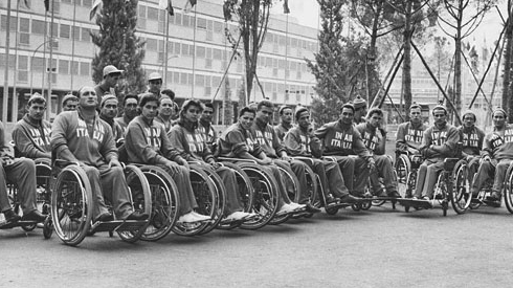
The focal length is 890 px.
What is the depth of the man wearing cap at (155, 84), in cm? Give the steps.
Edges: (157, 72), (157, 96)
Actual size ~ 32.2 cm
Apparent size = 96 - 72 = 24 px
Distance from the camera = focal length * actual size / apparent size = 890 * 32.2 / 24 = 1194.1 cm
